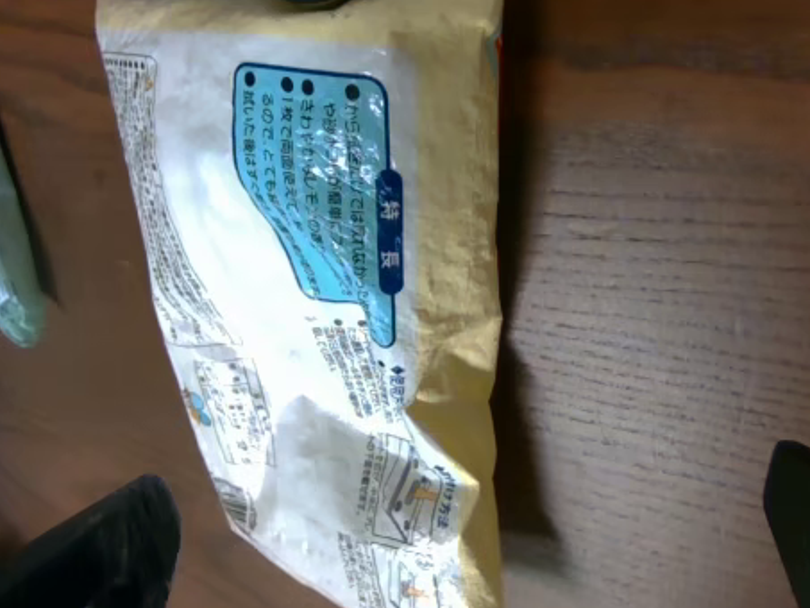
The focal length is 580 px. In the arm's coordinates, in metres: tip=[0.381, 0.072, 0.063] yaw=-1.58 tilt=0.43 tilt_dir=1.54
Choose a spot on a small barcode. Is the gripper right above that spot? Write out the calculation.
Small barcode: at (235, 501)
Where the gripper would land: (569, 322)
Error right in the image: about -0.106 m
Error up in the image: about -0.081 m
Image right, in the arm's axes = (cos(yaw), sin(yaw)) = (cos(-1.58), sin(-1.58)) = (-0.009, -1.000)
Image up, in the arm's axes = (-sin(yaw), cos(yaw)) = (1.000, -0.009)
Move = error right * image right + error up * image up = -0.106 * (-0.009, -1.000) + (-0.081) * (1.000, -0.009) = (-0.080, 0.107) m
Target = tip + move = (0.381, 0.072) + (-0.080, 0.107) = (0.301, 0.179) m
Distance to move = sqrt((-0.080)^2 + 0.107^2) = 0.134 m
Lined up (within 0.02 m)? 0.134 >= 0.02, so no
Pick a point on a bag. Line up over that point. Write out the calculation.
Bag: at (315, 283)
Where the gripper would land: (569, 322)
Error right in the image: about -0.049 m
Error up in the image: about 0.019 m
Image right, in the arm's axes = (cos(yaw), sin(yaw)) = (cos(-1.58), sin(-1.58)) = (-0.009, -1.000)
Image up, in the arm's axes = (-sin(yaw), cos(yaw)) = (1.000, -0.009)
Move = error right * image right + error up * image up = -0.049 * (-0.009, -1.000) + 0.019 * (1.000, -0.009) = (0.019, 0.049) m
Target = tip + move = (0.381, 0.072) + (0.019, 0.049) = (0.400, 0.121) m
Distance to move = sqrt(0.019^2 + 0.049^2) = 0.053 m
Already lined up (within 0.02 m)? 0.053 >= 0.02, so no
